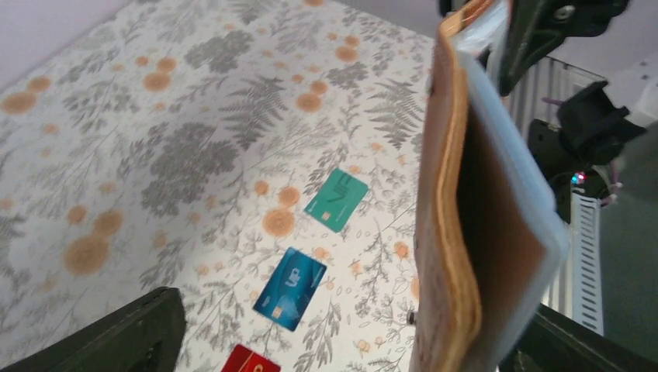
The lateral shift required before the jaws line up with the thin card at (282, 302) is 6.0 centimeters left.
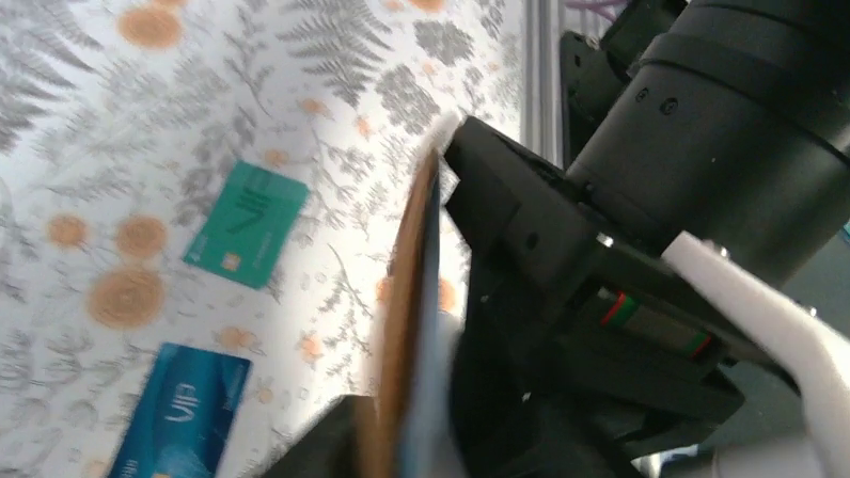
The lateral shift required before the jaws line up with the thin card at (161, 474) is 16.2 centimeters left.
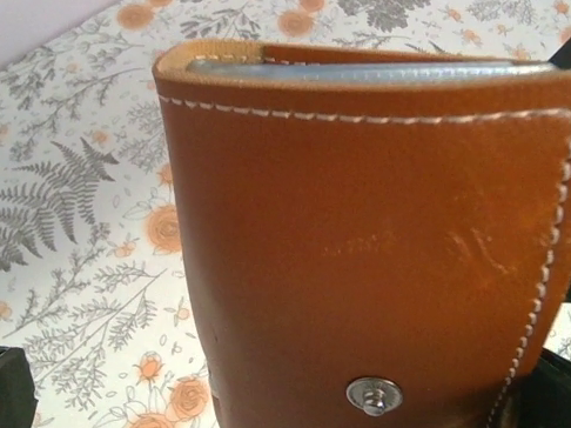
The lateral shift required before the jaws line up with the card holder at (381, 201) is 1.4 centimeters right.
